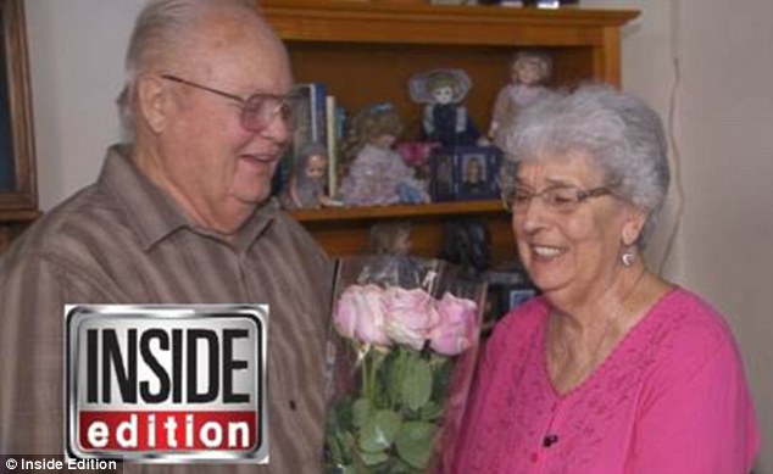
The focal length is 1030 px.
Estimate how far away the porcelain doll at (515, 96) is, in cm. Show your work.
Endpoints: (539, 51), (499, 147)
True size ≈ 24.9 cm
Size in pixels = √((539 − 499)² + (147 − 51)²) = 104 px
Distance = focal length × true size / size in pixels = 1030 × 24.9 / 104 = 246.6 cm
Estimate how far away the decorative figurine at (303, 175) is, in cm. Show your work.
Endpoints: (309, 143), (309, 208)
True size ≈ 13.2 cm
Size in pixels = 208 − 143 = 65 px
Distance = focal length × true size / size in pixels = 1030 × 13.2 / 65 = 209.2 cm
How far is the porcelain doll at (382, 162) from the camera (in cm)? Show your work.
Endpoints: (385, 102), (385, 204)
True size ≈ 22.0 cm
Size in pixels = 204 − 102 = 102 px
Distance = focal length × true size / size in pixels = 1030 × 22.0 / 102 = 222.2 cm
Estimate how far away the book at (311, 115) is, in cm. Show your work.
Endpoints: (301, 84), (297, 156)
True size ≈ 15.0 cm
Size in pixels = √((301 − 297)² + (156 − 84)²) = 72 px
Distance = focal length × true size / size in pixels = 1030 × 15.0 / 72 = 214.6 cm
